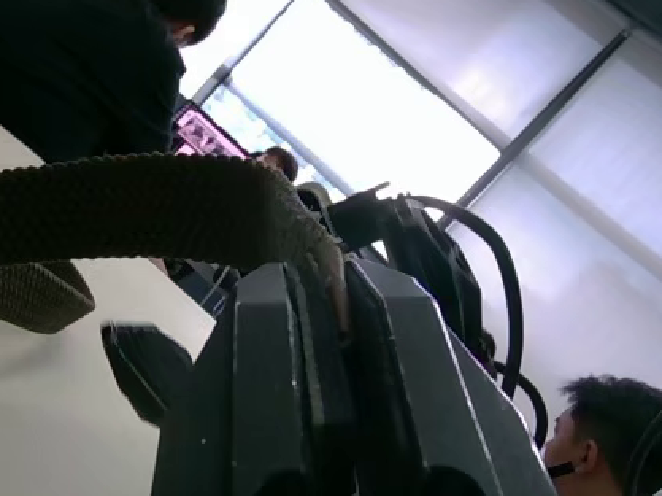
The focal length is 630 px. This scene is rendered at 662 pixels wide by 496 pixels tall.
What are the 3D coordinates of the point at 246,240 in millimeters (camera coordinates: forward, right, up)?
(110, -15, 1)

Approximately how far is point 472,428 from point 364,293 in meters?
0.023

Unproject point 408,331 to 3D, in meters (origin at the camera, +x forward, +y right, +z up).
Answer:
(0.071, 0.009, -0.009)

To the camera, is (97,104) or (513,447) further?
(97,104)

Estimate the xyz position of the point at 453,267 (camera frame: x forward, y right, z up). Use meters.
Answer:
(0.210, 0.040, -0.007)

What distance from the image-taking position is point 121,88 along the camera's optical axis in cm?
92.1

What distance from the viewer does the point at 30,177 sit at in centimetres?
11.4

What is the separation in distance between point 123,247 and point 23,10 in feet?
3.016

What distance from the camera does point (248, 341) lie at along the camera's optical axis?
0.223 feet

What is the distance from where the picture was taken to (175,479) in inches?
2.33

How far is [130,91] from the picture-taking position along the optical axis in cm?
93.0

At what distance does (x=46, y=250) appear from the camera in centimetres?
11.5

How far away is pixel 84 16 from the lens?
891 millimetres

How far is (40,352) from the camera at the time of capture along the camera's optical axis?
0.358 meters

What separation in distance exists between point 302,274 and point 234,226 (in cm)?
2.7

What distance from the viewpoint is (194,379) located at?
0.220 feet

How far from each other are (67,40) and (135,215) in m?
0.890

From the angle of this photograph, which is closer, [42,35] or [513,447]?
[513,447]
